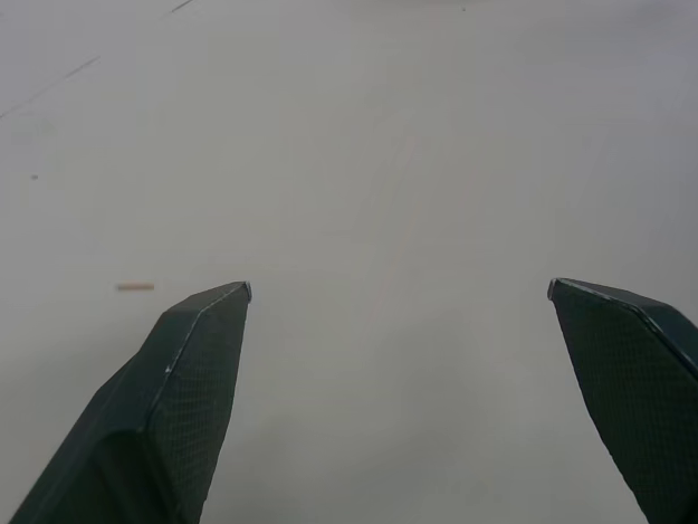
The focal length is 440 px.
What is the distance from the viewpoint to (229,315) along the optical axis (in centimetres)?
8.6

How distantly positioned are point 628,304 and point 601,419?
0.93 inches

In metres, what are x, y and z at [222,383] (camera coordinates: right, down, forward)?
(-0.023, 0.022, 0.081)

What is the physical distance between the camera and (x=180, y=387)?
6.4 centimetres

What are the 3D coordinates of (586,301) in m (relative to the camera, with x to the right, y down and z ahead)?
(0.047, 0.008, 0.086)

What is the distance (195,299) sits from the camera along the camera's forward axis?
8.3cm

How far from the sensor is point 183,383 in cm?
6.4

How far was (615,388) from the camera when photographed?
0.077 meters

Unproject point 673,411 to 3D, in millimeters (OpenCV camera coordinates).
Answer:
(47, 22, 63)

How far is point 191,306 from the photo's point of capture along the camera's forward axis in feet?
0.249

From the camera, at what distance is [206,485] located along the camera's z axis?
7.2 cm

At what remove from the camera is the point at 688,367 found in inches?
2.41

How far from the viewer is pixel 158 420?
0.058 m
